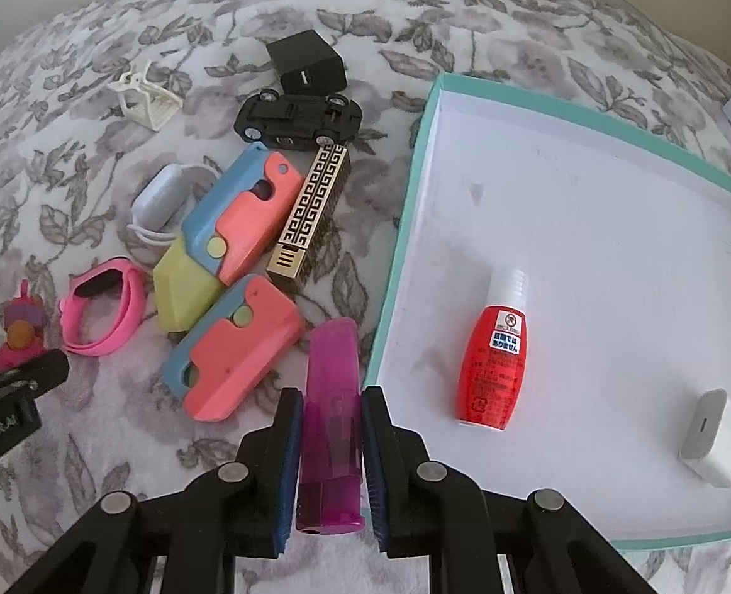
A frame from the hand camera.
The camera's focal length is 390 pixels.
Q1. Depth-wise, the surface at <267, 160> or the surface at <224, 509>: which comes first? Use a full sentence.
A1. Depth-wise, of the surface at <267, 160> and the surface at <224, 509>, the nearer is the surface at <224, 509>.

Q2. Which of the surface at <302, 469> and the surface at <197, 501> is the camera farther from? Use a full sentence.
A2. Out of the surface at <302, 469> and the surface at <197, 501>, the one further from the camera is the surface at <302, 469>.

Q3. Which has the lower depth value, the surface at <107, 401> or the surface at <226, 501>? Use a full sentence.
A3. Comparing how far the surface at <107, 401> and the surface at <226, 501> are from the camera, the nearer is the surface at <226, 501>.

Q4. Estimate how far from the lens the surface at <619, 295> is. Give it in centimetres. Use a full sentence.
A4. Looking through the camera, the surface at <619, 295> is about 18.3 cm away.

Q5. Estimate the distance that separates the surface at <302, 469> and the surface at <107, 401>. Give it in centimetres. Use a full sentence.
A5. The segment joining the surface at <302, 469> and the surface at <107, 401> has a length of 14.9 cm.

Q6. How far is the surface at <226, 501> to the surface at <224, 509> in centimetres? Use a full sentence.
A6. The estimated distance from the surface at <224, 509> to the surface at <226, 501> is 0.2 cm.

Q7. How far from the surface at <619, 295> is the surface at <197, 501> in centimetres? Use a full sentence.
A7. The surface at <197, 501> and the surface at <619, 295> are 21.6 cm apart.

